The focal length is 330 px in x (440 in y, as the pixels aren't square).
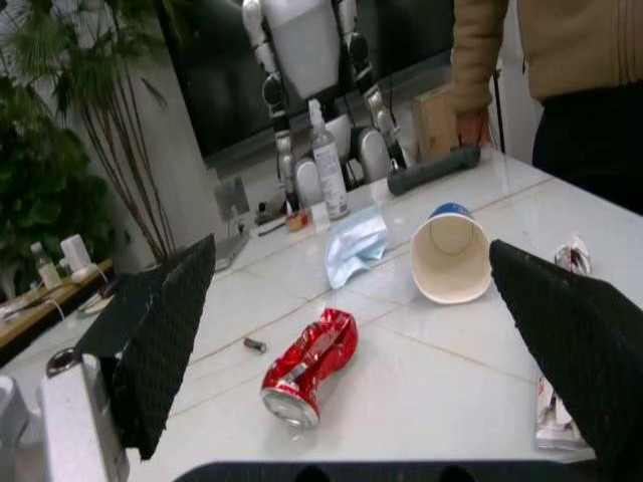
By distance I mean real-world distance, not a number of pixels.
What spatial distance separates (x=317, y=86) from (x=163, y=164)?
2.106 m

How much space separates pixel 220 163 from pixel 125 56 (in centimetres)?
86.0

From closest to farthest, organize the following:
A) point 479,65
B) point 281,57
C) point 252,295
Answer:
point 252,295, point 479,65, point 281,57

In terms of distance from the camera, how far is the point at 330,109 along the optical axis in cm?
107.2

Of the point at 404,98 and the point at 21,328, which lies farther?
the point at 404,98

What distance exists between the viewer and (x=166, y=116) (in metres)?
2.575

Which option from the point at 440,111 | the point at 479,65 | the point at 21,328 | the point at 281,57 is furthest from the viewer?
the point at 440,111

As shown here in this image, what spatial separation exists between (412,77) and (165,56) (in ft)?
5.915

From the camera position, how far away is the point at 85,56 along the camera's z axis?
2.183 meters

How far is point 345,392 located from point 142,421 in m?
0.282

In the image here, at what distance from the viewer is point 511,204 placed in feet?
1.739

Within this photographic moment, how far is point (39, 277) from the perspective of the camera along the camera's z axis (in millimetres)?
2360

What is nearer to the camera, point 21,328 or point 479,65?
point 479,65

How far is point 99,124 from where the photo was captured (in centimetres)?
231.5

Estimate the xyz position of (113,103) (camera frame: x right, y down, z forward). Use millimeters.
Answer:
(-1479, -751, 2320)

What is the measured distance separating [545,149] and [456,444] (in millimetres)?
623

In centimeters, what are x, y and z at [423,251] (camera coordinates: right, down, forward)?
(12.6, 0.8, 38.9)

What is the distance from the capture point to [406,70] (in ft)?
7.238

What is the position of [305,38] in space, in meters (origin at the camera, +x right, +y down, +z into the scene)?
(-0.038, -0.462, 0.977)

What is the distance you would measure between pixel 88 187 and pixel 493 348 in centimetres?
303.4

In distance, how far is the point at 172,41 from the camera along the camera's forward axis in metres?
2.301

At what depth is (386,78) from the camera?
7.329ft

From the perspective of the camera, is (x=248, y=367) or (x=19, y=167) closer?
(x=248, y=367)
